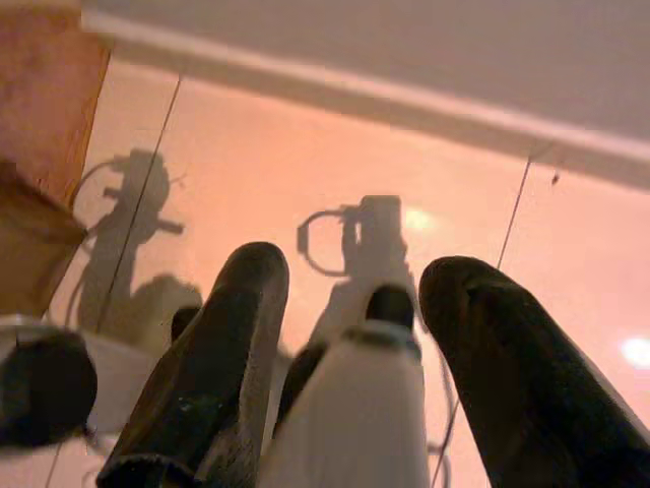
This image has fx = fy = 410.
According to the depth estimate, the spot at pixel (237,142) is 26 inches from the camera.
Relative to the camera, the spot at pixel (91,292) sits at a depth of 28 inches.
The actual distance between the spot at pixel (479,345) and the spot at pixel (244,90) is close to 26 inches.
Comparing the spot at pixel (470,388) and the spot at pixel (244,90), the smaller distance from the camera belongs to the spot at pixel (470,388).
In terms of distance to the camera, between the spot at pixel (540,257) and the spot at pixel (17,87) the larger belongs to the spot at pixel (17,87).
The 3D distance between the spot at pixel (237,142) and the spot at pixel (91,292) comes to 14 inches.
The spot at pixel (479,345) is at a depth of 3 inches.
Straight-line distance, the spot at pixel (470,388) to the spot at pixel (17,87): 33 inches.
